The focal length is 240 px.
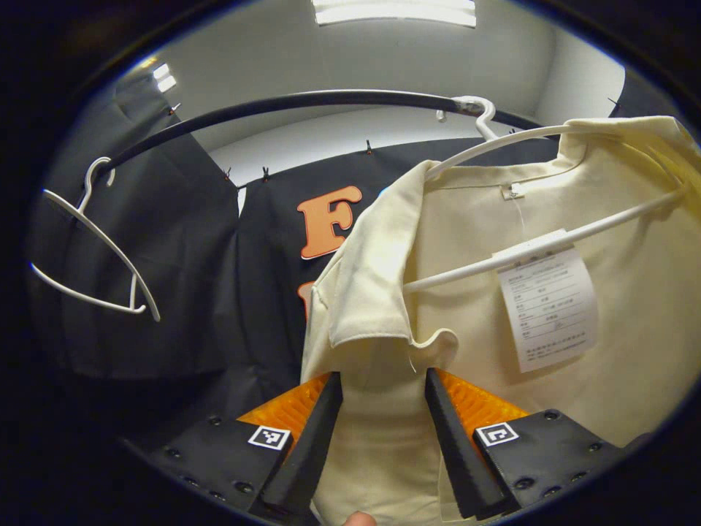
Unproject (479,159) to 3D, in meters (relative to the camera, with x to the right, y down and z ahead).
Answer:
(0.551, -0.527, 0.824)

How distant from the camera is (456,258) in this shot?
0.148 meters

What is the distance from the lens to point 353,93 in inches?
6.36

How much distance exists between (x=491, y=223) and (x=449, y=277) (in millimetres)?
60

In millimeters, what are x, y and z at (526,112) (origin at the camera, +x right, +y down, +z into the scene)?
(1589, -1671, 1286)

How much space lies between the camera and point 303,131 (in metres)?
1.345

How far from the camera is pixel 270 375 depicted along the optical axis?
824mm

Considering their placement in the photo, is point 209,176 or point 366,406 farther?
point 209,176

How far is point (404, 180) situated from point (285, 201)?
3.211 ft

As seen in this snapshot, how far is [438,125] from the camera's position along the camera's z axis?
3.965ft

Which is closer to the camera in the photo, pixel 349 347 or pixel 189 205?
pixel 349 347

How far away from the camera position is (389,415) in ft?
0.396

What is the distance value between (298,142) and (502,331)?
1.568 metres

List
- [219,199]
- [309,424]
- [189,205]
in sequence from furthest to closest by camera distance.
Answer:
[219,199] > [189,205] > [309,424]

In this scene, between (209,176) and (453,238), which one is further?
(209,176)

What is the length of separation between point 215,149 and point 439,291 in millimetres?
2105

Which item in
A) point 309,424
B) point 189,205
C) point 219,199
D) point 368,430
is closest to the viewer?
point 309,424

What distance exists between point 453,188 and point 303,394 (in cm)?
18.7

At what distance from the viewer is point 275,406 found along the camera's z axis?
0.088m

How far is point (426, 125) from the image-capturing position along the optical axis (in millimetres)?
1210

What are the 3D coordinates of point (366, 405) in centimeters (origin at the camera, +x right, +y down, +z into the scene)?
(0.7, 10.4, 12.6)

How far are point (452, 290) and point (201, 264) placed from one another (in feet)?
3.121

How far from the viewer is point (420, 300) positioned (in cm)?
14.7
